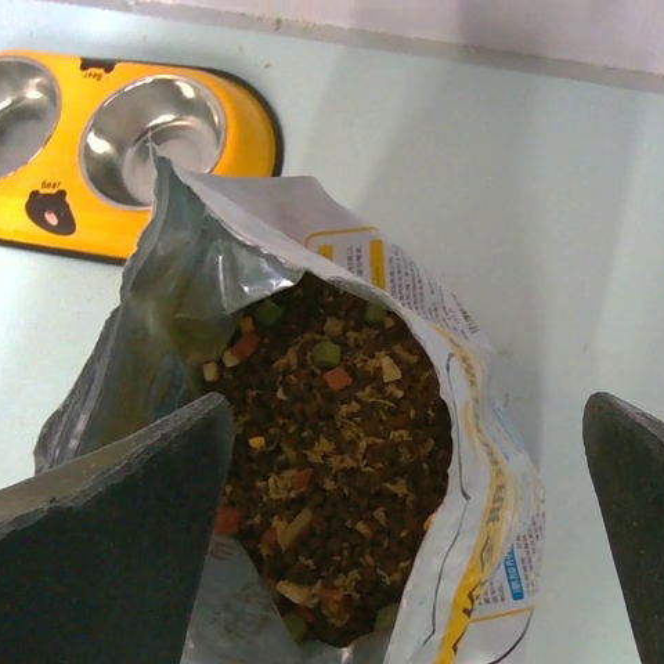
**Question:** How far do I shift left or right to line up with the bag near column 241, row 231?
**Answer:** left: 5.8 cm

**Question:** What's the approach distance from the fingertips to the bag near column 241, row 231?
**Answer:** 8.1 cm

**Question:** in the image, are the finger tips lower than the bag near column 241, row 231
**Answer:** yes

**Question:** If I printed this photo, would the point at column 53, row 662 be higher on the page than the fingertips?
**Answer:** no

